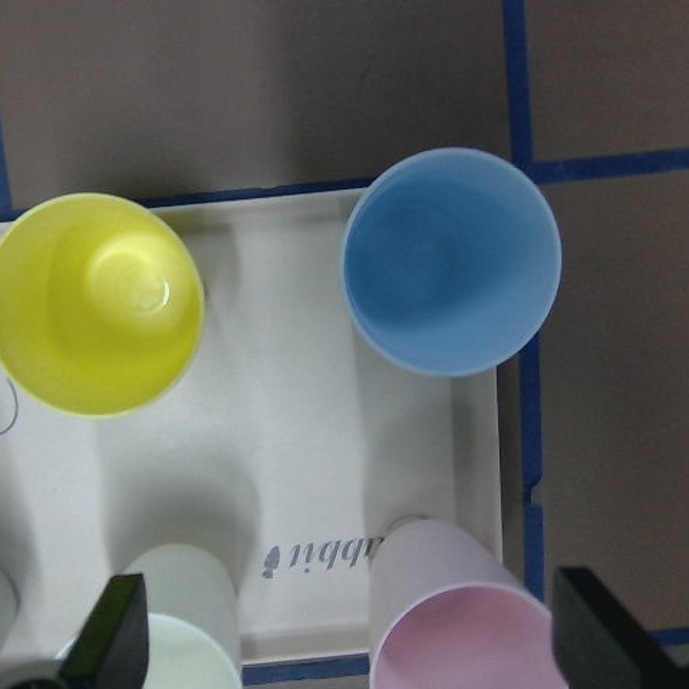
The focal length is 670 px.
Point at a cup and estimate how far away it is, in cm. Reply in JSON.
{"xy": [451, 250], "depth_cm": 30.7}
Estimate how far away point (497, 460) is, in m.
0.33
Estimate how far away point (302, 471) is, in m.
0.32
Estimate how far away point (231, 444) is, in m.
0.32
